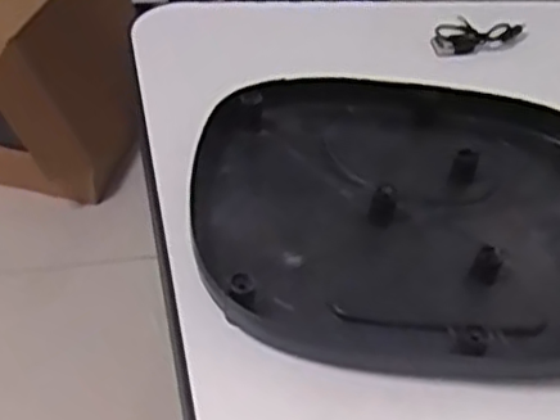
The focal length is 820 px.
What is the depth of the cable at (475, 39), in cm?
53.2
